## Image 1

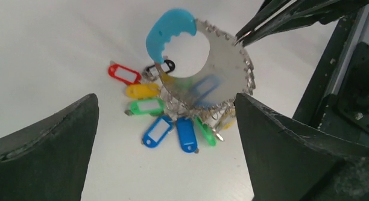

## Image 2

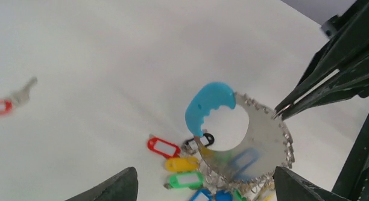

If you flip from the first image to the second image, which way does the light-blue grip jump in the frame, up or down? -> down
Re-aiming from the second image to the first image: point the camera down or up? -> down
